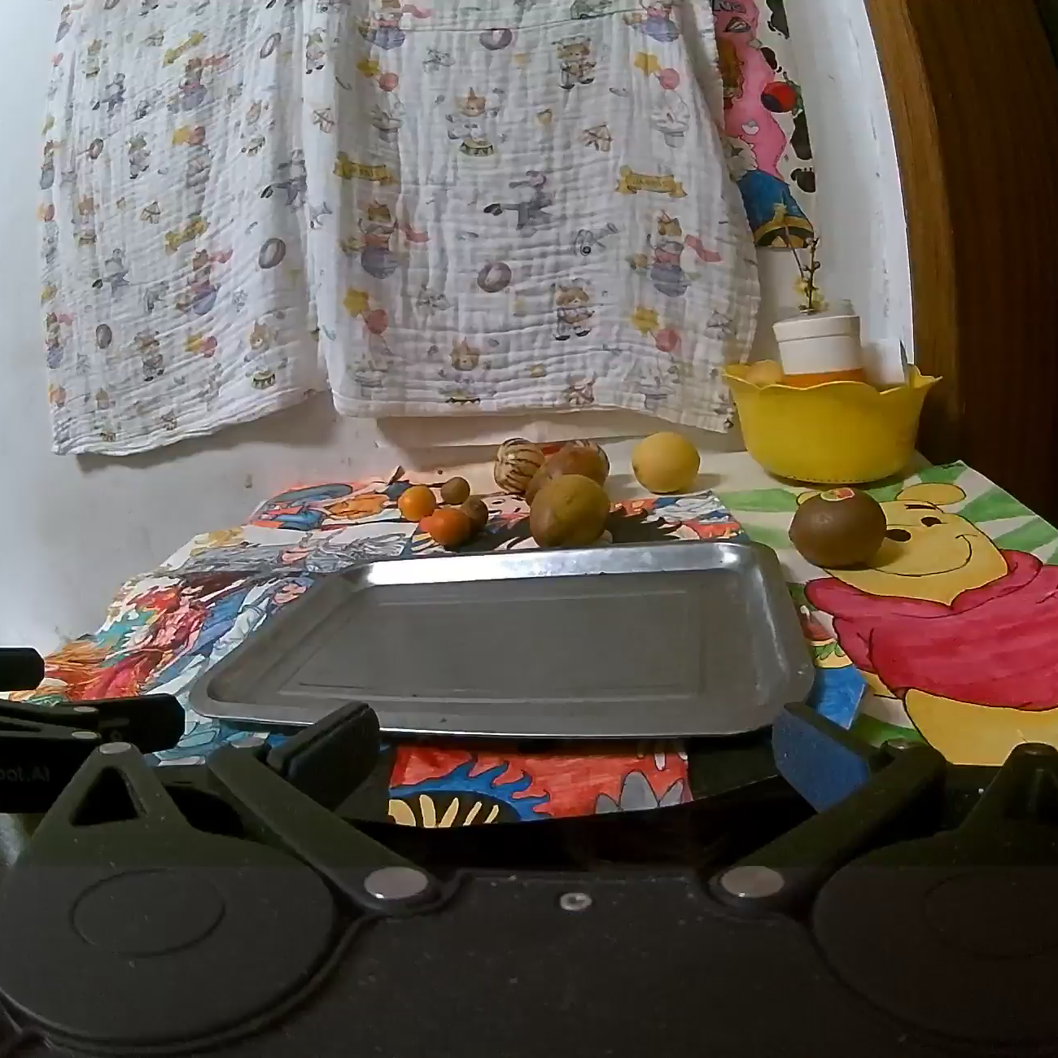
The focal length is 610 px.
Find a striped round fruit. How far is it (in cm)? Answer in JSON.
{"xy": [518, 465], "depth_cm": 58.3}
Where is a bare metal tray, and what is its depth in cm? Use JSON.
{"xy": [521, 652], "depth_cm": 31.2}
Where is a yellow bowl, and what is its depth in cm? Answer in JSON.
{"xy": [826, 432], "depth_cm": 47.2}
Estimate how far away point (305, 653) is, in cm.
33.4
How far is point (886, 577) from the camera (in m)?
0.349
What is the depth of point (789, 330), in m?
0.490
